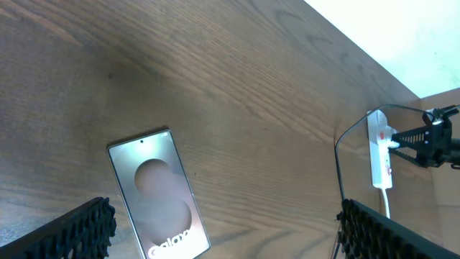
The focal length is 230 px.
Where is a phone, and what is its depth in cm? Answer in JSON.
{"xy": [160, 203], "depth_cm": 27.9}
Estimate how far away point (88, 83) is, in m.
0.265
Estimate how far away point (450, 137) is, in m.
0.484
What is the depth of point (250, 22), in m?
0.445
